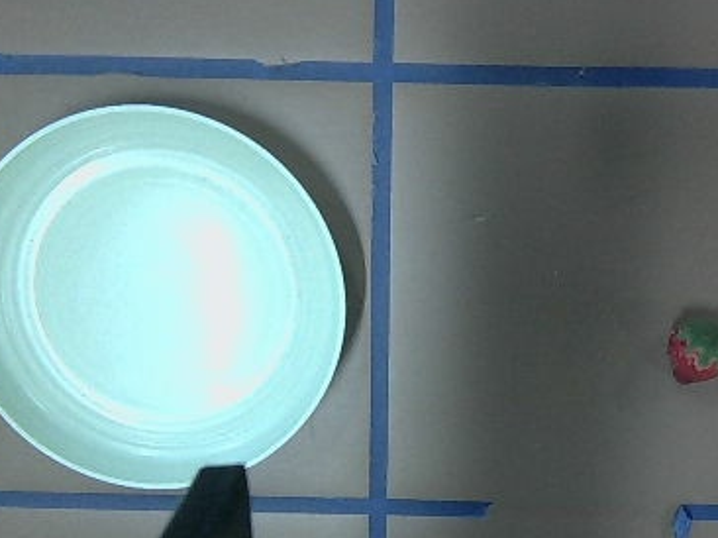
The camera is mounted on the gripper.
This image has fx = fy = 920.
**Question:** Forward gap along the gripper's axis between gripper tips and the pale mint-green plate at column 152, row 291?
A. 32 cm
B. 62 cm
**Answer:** A

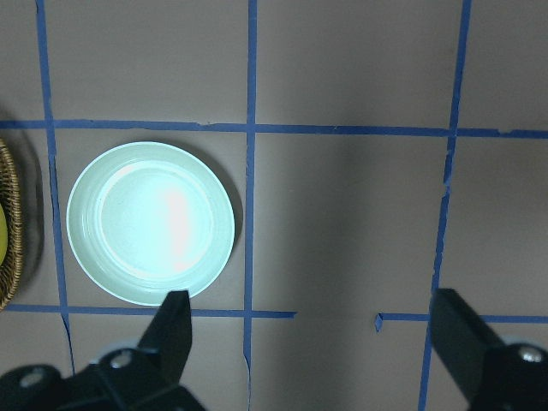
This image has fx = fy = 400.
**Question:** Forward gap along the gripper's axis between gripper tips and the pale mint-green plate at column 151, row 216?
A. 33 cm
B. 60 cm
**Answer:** A

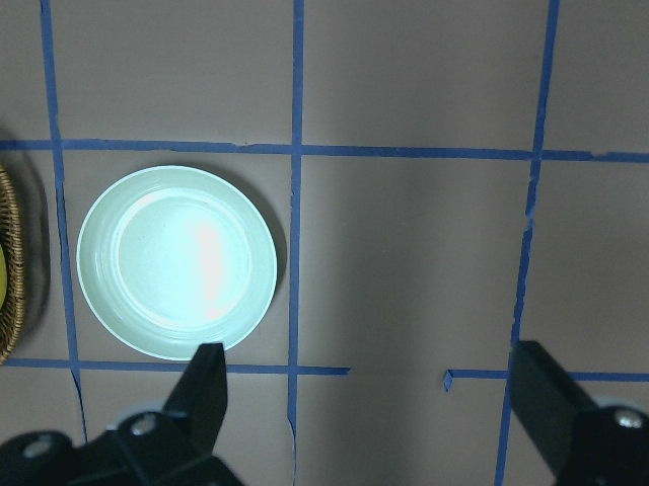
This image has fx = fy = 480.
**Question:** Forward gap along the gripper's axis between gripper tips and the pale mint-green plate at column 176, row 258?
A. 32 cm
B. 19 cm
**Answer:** A

